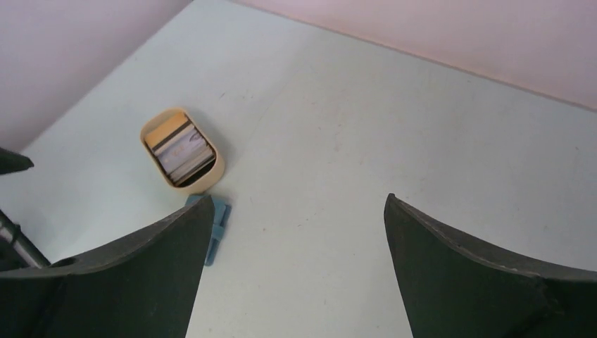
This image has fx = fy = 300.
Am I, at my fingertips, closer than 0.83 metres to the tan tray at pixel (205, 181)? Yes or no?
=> yes
